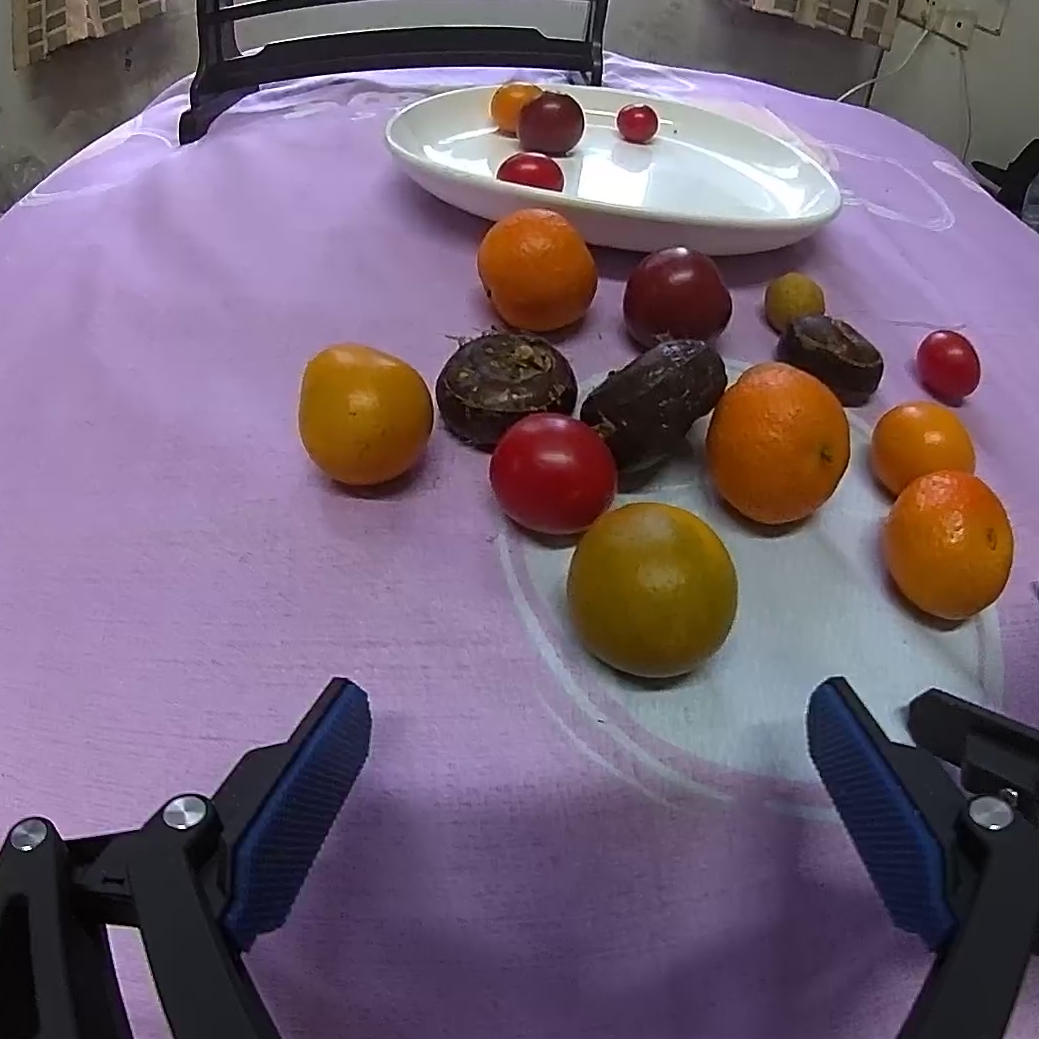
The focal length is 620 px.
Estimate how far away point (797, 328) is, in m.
0.212
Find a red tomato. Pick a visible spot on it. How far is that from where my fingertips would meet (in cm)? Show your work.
Where the fingertips would meet: at (585, 684), depth ≈ 13.1 cm
Red tomato: at (554, 477), depth ≈ 14.9 cm
Forward = object depth - fingertip depth = 14.9 - 13.1 = 1.8 cm
Right of the fingertips ≈ -0.8 cm
Down from the fingertips ≈ -4.6 cm
Total distance = √(forward² + right² + down²) = √(1.8² + (-0.8)² + (-4.6)²) = 5.0 cm
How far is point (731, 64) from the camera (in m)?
0.907
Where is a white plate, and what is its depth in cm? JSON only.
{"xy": [715, 184], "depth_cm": 32.8}
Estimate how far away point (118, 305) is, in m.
0.202
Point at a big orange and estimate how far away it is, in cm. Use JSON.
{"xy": [948, 531], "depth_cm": 14.4}
